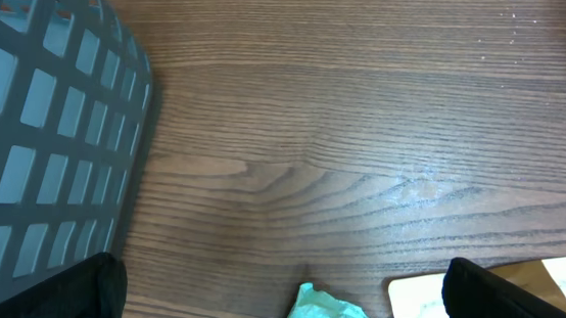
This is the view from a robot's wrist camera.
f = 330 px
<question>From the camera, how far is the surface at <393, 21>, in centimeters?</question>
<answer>28.7 centimeters</answer>
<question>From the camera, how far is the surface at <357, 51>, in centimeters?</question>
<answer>28.7 centimeters</answer>
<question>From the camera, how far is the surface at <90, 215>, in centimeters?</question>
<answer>21.0 centimeters</answer>
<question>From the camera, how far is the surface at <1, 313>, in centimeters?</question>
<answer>6.1 centimeters</answer>
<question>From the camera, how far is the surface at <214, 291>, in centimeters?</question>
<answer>26.9 centimeters</answer>
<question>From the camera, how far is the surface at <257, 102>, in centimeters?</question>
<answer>29.1 centimeters</answer>
